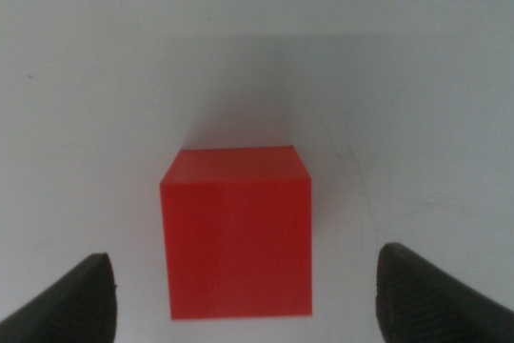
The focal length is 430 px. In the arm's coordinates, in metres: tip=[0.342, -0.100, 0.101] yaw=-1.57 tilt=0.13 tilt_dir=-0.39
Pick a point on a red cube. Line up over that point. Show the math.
Red cube: pixel (236, 233)
Spot straight below the gripper: (243, 245)
Gap right in the picture ≈ -0.002 m
Gap up in the picture ≈ 0.004 m
Picture right, in the arm's axes = (cos(yaw), sin(yaw)) = (cos(-1.57), sin(-1.57)) = (0.001, -1.000)
Picture up, in the arm's axes = (-sin(yaw), cos(yaw)) = (1.000, 0.001)
Move = gap right * picture right + gap up * picture up = -0.002 * (0.001, -1.000) + 0.004 * (1.000, 0.001) = (0.004, 0.002) m
Goal = tip + move = (0.342, -0.100) + (0.004, 0.002) = (0.346, -0.098) m
Length of the move = sqrt(0.004^2 + 0.002^2) = 0.004 m
Lined up already (within 0.02 m)? 0.004 < 0.02, so yes
